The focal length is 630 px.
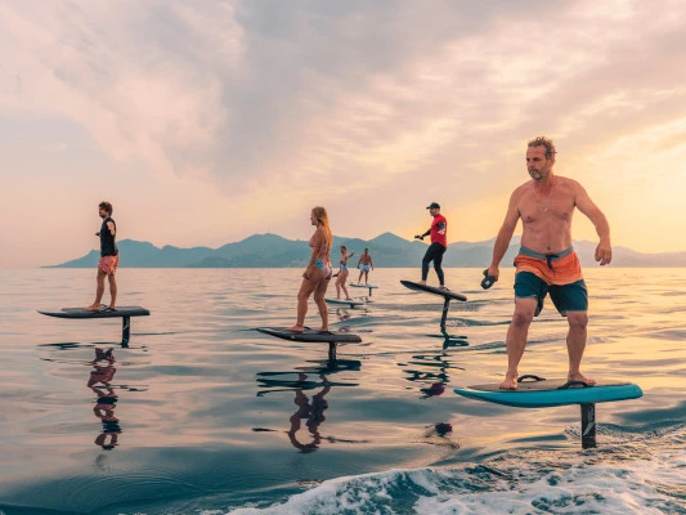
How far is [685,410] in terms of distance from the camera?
25.9 ft

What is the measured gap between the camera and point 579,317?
598 centimetres

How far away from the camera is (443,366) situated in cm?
1102

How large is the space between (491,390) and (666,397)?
4050 mm

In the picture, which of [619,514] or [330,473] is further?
[330,473]

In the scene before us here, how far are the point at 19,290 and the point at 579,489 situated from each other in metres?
47.4

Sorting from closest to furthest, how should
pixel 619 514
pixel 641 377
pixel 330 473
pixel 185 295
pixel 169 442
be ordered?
pixel 619 514 < pixel 330 473 < pixel 169 442 < pixel 641 377 < pixel 185 295

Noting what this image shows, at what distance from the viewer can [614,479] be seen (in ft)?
16.6

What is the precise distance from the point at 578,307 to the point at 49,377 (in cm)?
800

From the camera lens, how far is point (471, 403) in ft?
26.6

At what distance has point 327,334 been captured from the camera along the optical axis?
1126 centimetres

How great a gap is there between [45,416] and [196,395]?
198cm

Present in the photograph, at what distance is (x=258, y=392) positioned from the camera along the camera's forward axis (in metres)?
8.80

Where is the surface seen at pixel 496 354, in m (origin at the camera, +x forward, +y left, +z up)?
(12.48, -3.04, -1.93)

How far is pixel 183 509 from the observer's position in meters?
4.43

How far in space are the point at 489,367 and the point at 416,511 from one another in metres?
6.72

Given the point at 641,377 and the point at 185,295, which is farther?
the point at 185,295

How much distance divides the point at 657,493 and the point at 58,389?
7.57 m

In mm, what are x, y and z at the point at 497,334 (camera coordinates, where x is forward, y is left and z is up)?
(16246, -3983, -1979)

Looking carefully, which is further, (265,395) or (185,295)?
(185,295)

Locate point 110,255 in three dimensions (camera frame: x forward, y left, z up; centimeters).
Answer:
(1470, 551, 4)

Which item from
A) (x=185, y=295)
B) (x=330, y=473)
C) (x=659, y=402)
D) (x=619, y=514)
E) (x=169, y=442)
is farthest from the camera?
(x=185, y=295)

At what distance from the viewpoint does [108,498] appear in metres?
4.59
